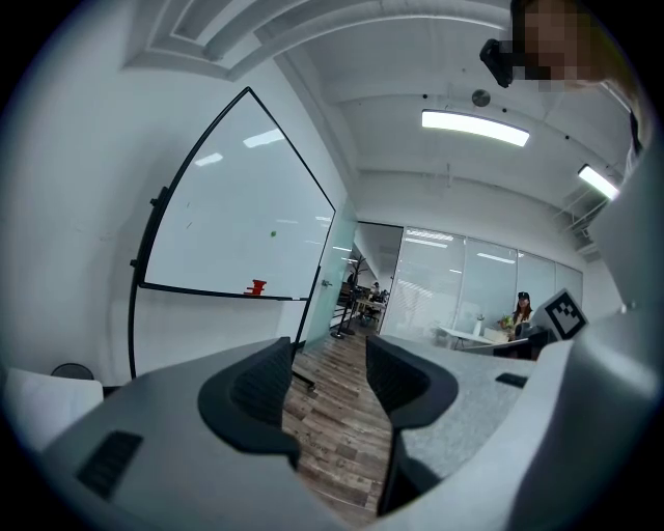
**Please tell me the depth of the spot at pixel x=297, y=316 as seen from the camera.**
185.0 centimeters

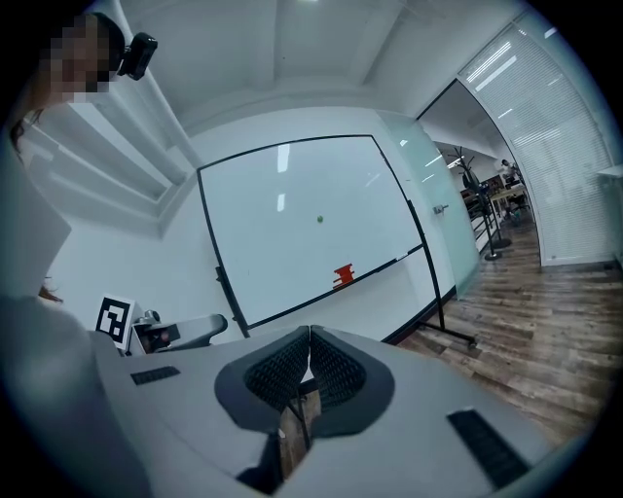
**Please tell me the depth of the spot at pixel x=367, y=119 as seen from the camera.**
130.1 centimeters

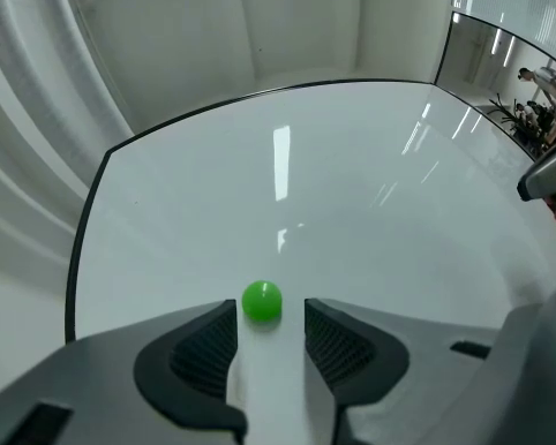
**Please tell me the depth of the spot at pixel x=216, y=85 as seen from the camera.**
138.7 centimeters

